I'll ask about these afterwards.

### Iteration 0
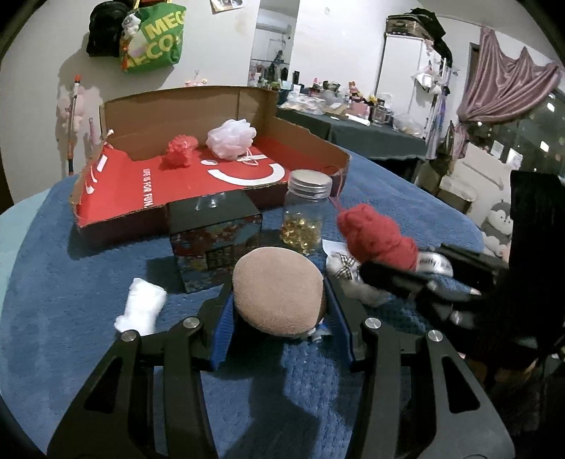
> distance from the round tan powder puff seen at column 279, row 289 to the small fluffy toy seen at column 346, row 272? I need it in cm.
9.9 centimeters

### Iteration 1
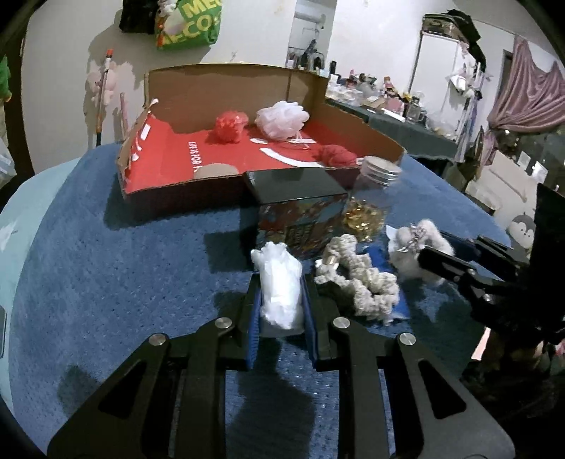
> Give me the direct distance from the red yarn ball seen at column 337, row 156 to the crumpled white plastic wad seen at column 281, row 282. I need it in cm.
25.2 centimeters
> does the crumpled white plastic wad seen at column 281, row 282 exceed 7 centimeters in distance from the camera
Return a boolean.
true
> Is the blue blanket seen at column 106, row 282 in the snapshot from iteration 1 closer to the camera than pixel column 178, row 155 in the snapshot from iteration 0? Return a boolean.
true
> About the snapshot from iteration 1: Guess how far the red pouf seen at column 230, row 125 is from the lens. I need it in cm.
31.3 centimeters
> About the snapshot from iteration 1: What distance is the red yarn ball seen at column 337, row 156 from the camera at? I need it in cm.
30.2 centimeters
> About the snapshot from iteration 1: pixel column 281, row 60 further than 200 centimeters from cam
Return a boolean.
false
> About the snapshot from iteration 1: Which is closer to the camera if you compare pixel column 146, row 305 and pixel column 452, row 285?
pixel column 146, row 305
